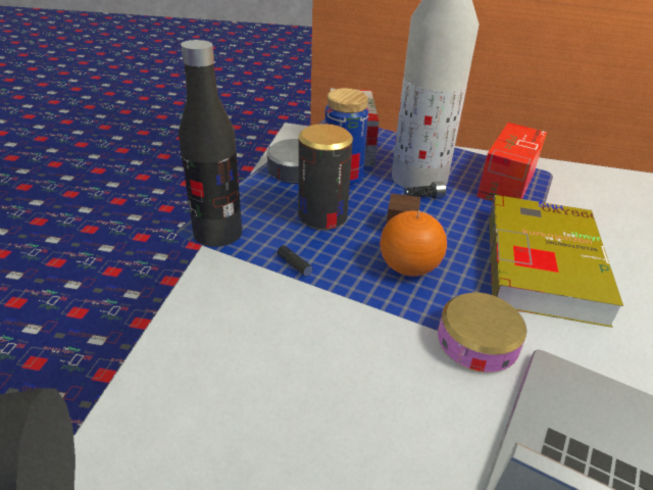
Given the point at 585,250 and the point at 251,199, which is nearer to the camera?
the point at 585,250

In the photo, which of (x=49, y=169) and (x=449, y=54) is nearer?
(x=449, y=54)

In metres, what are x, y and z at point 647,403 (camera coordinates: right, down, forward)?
(0.296, 0.147, 0.457)

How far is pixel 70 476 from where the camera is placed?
24.7cm

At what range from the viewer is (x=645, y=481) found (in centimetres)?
39.7

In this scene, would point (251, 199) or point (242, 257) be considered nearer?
point (242, 257)

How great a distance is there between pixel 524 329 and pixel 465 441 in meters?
0.130

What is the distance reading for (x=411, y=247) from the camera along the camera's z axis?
564 mm

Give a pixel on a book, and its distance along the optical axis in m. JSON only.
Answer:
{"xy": [551, 261], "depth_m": 0.587}

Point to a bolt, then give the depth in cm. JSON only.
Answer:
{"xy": [428, 190], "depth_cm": 73.8}

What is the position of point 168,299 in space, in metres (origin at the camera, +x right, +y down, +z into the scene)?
(-0.168, 0.058, 0.568)

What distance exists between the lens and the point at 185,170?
1.949 feet

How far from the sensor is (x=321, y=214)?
66.0cm

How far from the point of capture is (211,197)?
23.62 inches

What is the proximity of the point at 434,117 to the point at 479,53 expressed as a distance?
17.44 inches

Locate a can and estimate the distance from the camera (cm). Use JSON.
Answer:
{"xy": [482, 332], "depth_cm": 49.2}

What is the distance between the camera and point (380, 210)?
0.721 metres

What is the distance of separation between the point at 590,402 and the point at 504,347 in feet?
0.295

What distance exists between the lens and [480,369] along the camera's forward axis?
19.29 inches
